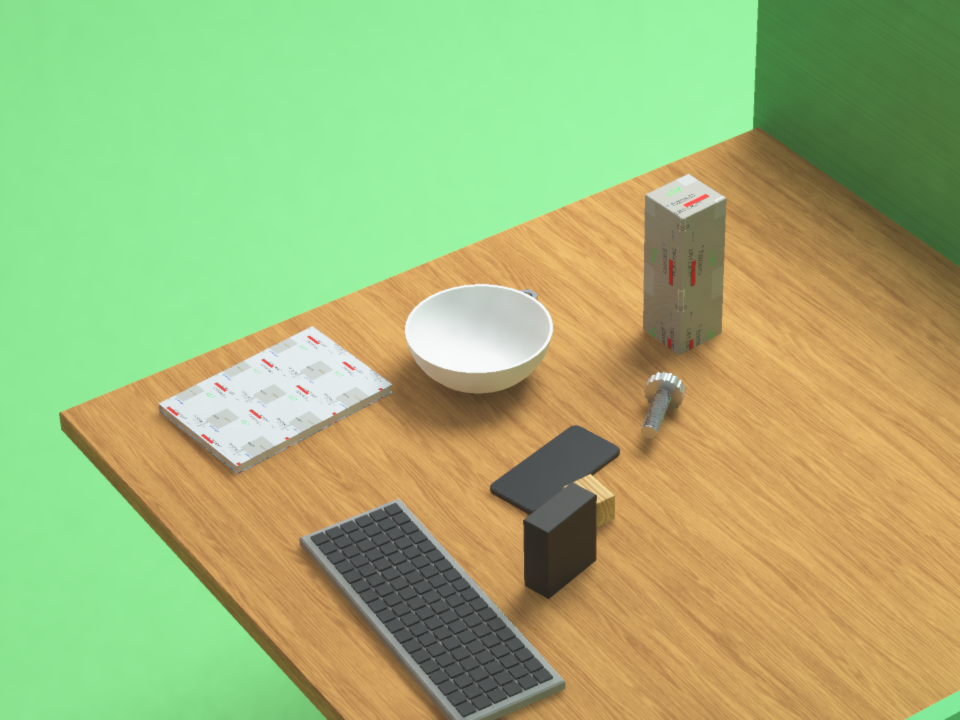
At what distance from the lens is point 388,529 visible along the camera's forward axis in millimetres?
3247

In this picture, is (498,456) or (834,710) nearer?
(834,710)

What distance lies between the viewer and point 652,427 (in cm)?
335.6

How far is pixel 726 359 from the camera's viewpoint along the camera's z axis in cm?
351.0

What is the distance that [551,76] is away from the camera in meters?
5.220

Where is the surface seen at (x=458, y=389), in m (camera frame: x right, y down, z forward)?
(-0.026, 0.035, 3.431)

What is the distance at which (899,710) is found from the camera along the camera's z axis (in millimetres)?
3020

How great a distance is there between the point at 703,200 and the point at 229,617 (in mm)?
1062

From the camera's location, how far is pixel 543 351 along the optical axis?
3.430 metres

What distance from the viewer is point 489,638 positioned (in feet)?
10.163

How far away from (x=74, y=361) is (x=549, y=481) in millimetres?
1452

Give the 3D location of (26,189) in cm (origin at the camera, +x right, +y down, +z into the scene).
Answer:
(-78.4, -29.5, 496.4)

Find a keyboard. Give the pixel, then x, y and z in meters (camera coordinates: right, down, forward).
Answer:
[431, 614], at (-0.053, 0.278, 3.130)

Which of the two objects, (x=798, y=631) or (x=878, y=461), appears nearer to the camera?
(x=798, y=631)

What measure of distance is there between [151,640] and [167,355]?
66.6 centimetres

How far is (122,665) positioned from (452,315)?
81.8 cm

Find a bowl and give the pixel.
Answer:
(479,337)

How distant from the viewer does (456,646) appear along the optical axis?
10.134 ft

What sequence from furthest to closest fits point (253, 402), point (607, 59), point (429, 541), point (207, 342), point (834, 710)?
point (607, 59) → point (207, 342) → point (253, 402) → point (429, 541) → point (834, 710)
